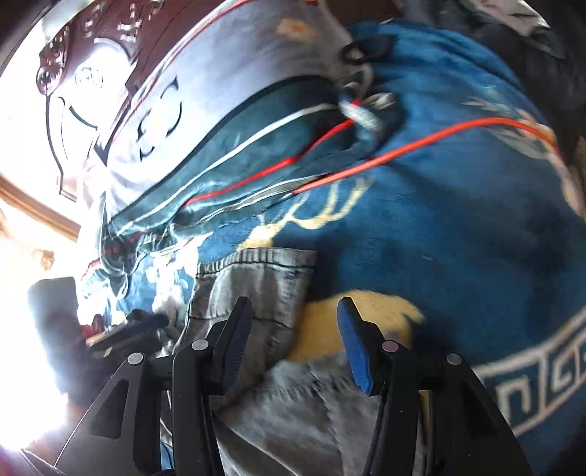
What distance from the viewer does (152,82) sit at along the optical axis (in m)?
0.306

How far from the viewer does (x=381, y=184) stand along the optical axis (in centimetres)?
16.5

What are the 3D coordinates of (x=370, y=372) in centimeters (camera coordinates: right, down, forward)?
(2.8, 4.6, 6.8)

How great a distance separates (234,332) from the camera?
9.1cm

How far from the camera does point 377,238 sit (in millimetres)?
155

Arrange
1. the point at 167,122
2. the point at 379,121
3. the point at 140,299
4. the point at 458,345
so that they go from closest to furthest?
1. the point at 458,345
2. the point at 379,121
3. the point at 167,122
4. the point at 140,299

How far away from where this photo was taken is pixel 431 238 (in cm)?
13.0

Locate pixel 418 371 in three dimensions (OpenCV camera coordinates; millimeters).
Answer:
(44, 44, 60)

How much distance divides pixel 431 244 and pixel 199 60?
364 millimetres

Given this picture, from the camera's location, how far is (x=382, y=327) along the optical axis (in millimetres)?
134

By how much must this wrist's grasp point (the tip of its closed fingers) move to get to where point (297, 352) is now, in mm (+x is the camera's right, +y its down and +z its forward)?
(4, 49, 36)

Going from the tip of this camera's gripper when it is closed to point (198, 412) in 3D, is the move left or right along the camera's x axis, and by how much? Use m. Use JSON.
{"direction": "left", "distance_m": 0.027}

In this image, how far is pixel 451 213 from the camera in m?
0.125

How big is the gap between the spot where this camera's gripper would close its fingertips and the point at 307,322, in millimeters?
47

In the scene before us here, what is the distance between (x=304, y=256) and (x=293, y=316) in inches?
1.84

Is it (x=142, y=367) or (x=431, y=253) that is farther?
(x=431, y=253)

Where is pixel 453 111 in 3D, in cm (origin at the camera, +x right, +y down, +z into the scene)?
(14.4, -11.9, 13.5)

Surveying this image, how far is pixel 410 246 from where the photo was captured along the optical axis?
139 mm

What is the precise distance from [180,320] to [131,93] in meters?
0.618

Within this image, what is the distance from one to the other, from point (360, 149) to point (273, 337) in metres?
0.177

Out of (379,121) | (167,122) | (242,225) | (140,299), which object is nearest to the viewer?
(379,121)

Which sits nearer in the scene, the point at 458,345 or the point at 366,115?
the point at 458,345

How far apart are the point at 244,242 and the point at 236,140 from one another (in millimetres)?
116

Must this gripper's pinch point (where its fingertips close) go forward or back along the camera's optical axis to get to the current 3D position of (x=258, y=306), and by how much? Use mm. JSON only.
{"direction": "forward", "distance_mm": 50}

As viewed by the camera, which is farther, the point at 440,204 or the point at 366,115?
the point at 366,115

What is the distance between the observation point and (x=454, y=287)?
113 mm

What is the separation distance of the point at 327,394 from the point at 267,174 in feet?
0.684
